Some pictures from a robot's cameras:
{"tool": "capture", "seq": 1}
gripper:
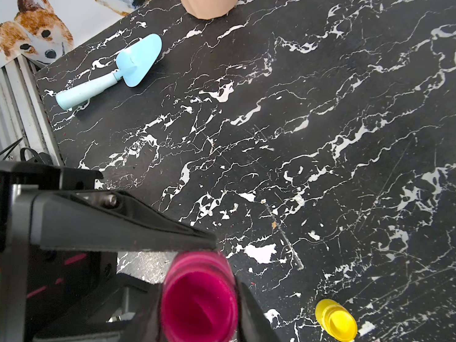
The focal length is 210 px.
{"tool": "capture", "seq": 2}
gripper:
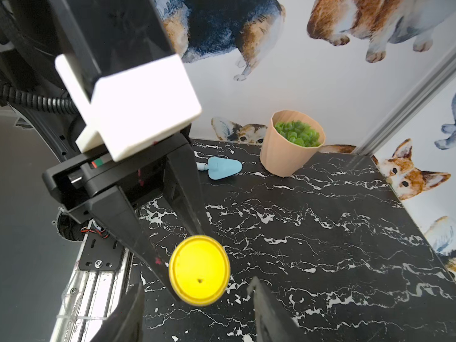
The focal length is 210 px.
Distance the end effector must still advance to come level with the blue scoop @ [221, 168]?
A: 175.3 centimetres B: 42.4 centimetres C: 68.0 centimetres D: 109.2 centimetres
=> B: 42.4 centimetres
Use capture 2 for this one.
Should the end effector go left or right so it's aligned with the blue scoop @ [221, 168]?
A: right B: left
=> A: right
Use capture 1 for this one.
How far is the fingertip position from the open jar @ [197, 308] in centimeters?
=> 0.9 centimetres
